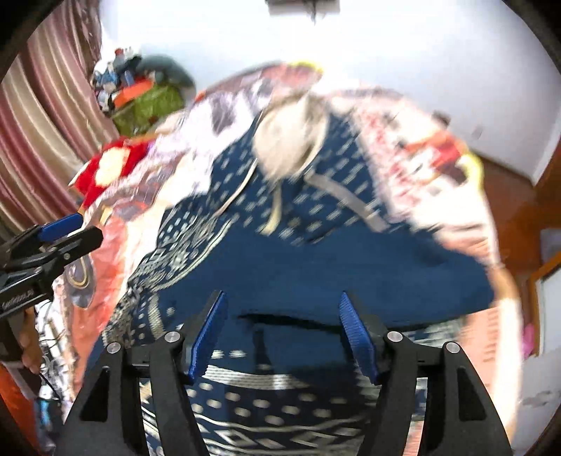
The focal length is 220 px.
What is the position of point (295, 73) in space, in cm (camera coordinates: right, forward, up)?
(4.1, 52.2, 50.1)

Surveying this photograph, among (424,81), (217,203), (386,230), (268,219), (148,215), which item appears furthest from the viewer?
(424,81)

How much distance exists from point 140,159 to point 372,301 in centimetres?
70.8

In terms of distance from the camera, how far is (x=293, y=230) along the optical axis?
10.20 inches

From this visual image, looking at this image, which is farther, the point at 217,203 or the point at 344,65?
the point at 344,65

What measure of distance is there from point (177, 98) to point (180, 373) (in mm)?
1861

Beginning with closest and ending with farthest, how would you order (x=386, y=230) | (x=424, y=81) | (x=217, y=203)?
(x=386, y=230)
(x=217, y=203)
(x=424, y=81)

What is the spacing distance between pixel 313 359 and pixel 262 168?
10.49 inches

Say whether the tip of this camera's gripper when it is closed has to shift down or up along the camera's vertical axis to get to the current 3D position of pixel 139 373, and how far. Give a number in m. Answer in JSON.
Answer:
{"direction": "down", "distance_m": 0.017}

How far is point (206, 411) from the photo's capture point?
0.131 meters

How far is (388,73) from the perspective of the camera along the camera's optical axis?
0.911 m

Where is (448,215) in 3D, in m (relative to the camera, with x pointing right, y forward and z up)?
(0.233, 0.235, 0.029)

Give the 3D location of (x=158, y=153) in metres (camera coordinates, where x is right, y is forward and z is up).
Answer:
(-0.327, 0.472, 0.221)

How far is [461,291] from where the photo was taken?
13.9 cm

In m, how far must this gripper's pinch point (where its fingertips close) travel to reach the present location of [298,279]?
0.082

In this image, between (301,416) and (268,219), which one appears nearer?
(301,416)

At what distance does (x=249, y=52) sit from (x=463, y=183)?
56.47 inches

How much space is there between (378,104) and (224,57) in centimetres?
127.5

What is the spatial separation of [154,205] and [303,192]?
0.316 m

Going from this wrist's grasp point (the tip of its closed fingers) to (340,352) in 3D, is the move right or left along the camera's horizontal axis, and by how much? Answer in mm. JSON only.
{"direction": "right", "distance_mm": 50}

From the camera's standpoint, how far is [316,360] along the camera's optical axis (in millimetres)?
167

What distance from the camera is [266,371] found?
0.168m

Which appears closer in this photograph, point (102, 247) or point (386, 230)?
point (386, 230)

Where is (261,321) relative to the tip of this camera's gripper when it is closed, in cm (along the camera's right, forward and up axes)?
(-2.1, 7.1, -4.7)

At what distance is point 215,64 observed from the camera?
110.6 centimetres

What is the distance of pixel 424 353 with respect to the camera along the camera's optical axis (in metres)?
0.063

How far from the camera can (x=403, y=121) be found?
1.181ft
